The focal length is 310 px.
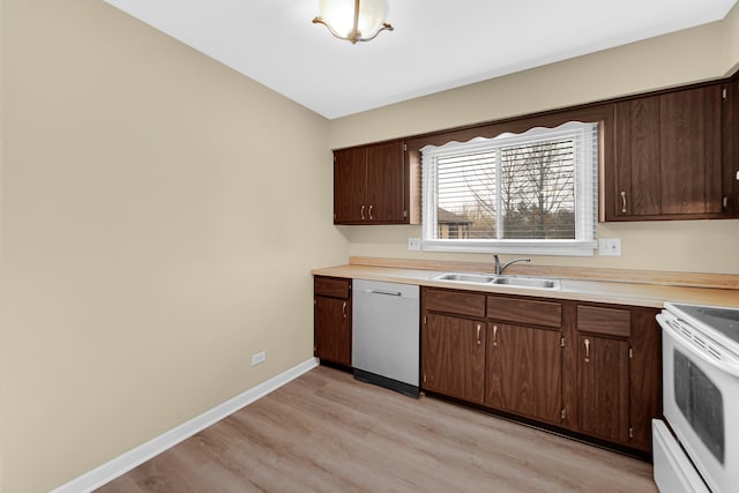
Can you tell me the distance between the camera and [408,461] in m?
1.79

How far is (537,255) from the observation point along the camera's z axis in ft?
8.32

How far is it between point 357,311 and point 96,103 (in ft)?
7.11

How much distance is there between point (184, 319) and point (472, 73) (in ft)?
8.83

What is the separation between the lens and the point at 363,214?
3.11 meters

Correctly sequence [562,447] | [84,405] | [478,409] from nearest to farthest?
[84,405] → [562,447] → [478,409]

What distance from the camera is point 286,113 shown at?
2.72m

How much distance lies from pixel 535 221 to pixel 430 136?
1155 millimetres

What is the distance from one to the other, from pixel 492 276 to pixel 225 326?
2090 millimetres

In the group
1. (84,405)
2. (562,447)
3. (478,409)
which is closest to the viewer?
(84,405)

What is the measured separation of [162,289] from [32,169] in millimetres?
813

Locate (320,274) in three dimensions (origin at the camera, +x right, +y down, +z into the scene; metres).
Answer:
(-0.46, 0.26, 2.95)

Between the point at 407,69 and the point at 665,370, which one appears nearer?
the point at 665,370

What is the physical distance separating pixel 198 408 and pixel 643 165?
3.30 meters

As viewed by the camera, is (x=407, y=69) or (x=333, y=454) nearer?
(x=333, y=454)

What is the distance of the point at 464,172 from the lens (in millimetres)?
2902

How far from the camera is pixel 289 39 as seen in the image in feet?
6.45

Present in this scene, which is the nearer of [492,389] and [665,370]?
[665,370]

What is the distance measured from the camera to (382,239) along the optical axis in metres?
3.32

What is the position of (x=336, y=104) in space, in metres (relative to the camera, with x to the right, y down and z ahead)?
(-0.31, -1.33, 2.92)

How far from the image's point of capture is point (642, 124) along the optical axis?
198 cm

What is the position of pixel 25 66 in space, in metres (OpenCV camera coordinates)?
(-1.51, -0.79, 1.37)

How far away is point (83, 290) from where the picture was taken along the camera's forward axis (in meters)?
1.56
